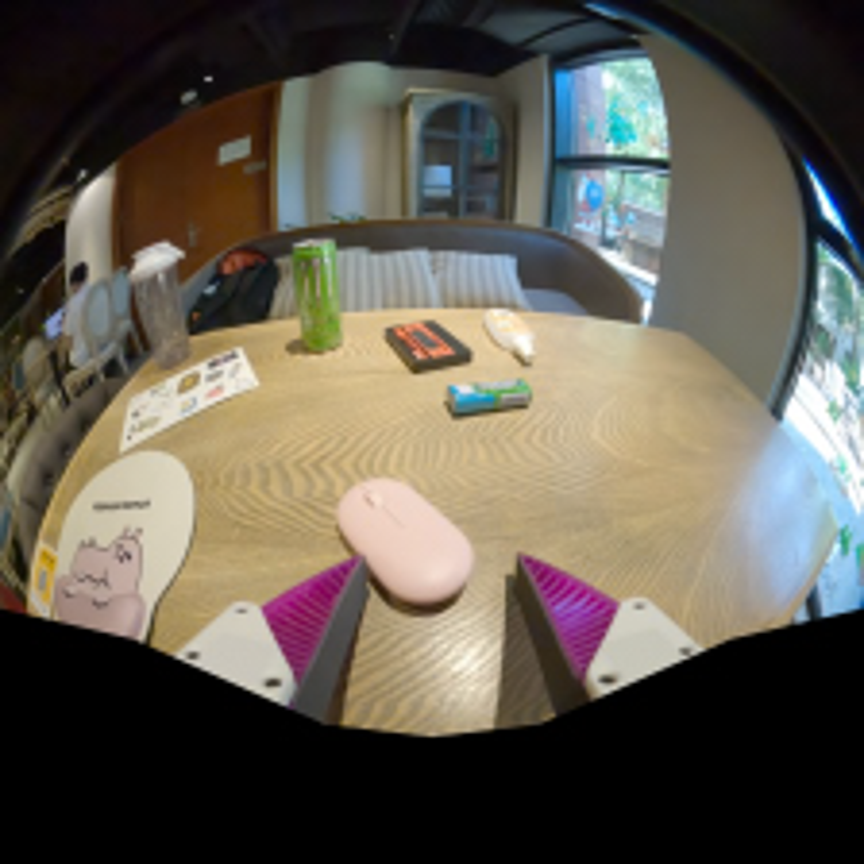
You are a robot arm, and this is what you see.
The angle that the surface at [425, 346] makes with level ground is 1°.
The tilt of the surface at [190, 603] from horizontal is 0°.
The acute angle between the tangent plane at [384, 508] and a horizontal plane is 4°.
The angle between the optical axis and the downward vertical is 50°.
